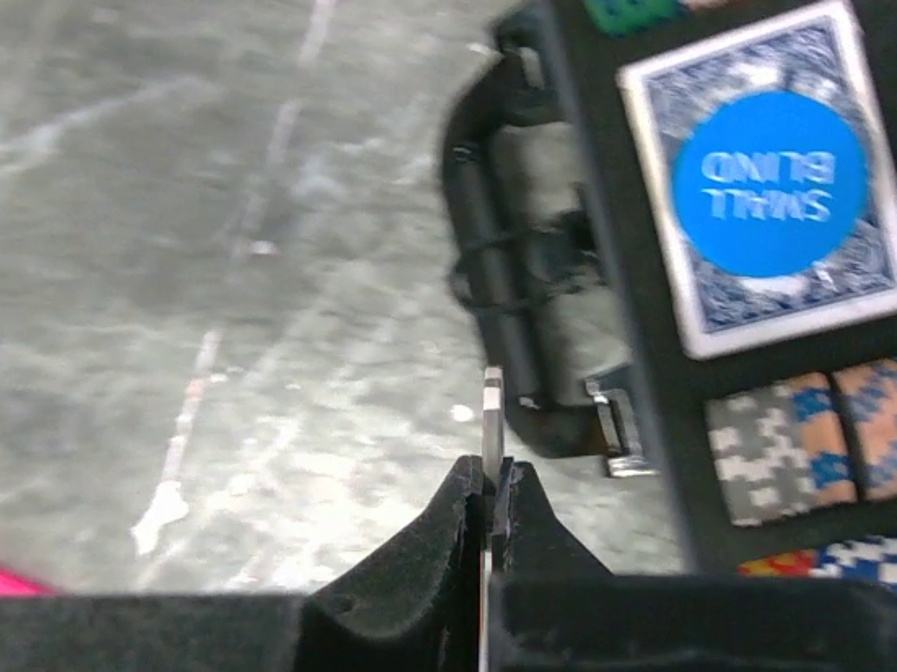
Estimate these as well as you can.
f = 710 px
Prompt: What gripper opening do I need for the blue button?
A. 0.7 in
B. 2.0 in
C. 1.2 in
Response: B

